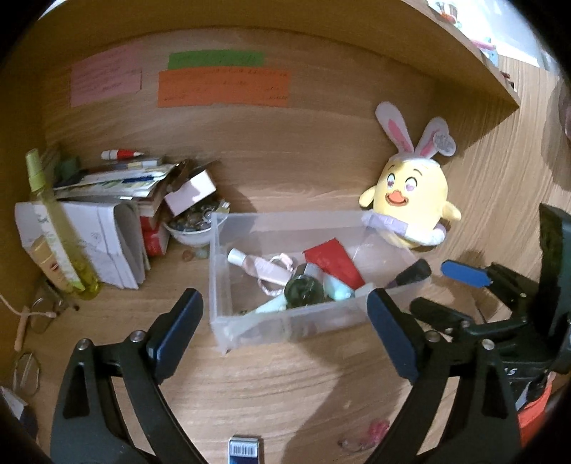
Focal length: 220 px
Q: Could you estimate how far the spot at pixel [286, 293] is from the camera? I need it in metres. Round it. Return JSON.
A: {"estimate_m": 0.22}
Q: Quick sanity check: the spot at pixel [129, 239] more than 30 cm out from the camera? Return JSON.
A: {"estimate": false}
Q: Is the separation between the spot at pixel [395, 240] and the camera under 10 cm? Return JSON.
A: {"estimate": false}
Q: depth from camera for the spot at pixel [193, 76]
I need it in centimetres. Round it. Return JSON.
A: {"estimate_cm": 25}
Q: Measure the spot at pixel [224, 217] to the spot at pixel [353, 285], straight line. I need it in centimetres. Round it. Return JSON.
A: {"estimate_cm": 20}
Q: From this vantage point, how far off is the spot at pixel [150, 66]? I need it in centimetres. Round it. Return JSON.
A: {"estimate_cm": 21}
